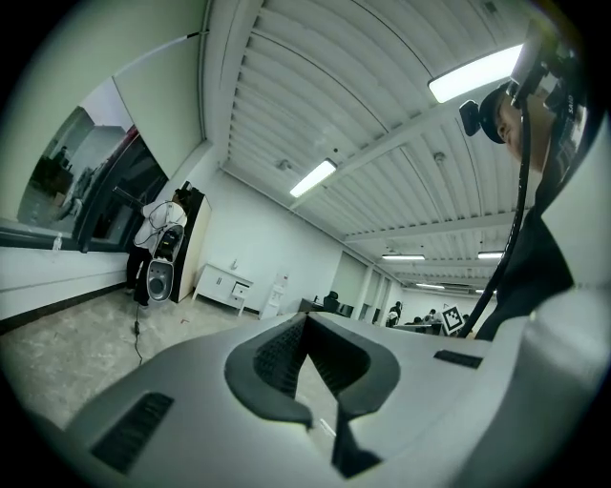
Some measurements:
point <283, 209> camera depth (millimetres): 3823
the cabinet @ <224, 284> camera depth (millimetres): 2570
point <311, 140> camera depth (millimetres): 1837
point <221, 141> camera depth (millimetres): 2140
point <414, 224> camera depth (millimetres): 2594
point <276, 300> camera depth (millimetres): 3087
